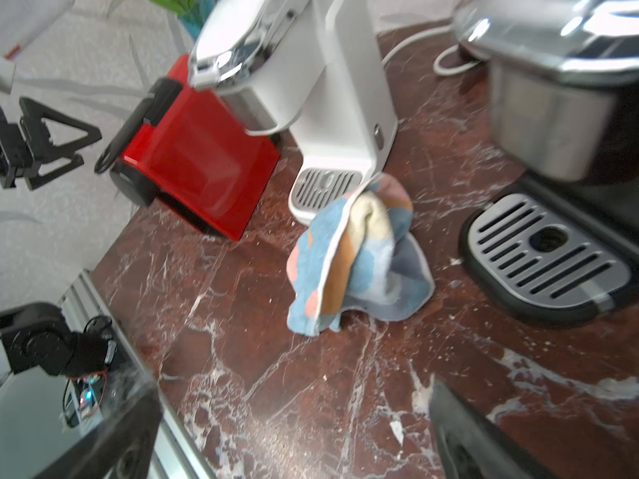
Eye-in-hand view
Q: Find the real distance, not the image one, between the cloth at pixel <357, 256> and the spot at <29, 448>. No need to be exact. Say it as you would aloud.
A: six hundred forty-four millimetres
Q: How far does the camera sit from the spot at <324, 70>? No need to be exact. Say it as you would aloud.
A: two hundred eighty-two millimetres
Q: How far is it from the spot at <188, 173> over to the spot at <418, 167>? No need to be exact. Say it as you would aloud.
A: three hundred ten millimetres
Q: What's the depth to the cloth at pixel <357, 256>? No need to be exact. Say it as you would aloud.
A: two hundred fifty-seven millimetres
